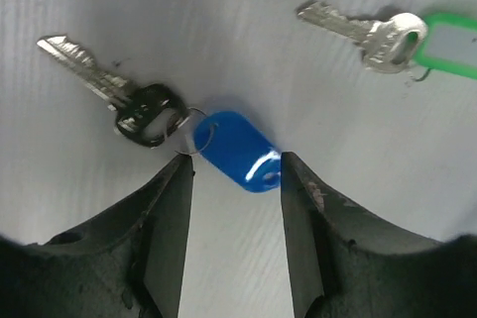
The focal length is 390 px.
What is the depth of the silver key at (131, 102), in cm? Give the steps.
Actual span: about 4.8 cm
Edge pixels: (50, 56), (176, 129)
Span in the image = sqrt((176 - 50)^2 + (129 - 56)^2) = 146 px
Depth = focal length * actual span / span in the image = 390 * 4.8 / 146 = 12.8 cm
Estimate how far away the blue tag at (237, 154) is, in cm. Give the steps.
Actual span: about 2.1 cm
Edge pixels: (222, 171), (259, 132)
Span in the image = sqrt((259 - 222)^2 + (171 - 132)^2) = 54 px
Depth = focal length * actual span / span in the image = 390 * 2.1 / 54 = 15.2 cm
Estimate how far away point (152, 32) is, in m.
0.124
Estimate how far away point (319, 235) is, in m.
0.076
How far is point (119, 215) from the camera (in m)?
0.087
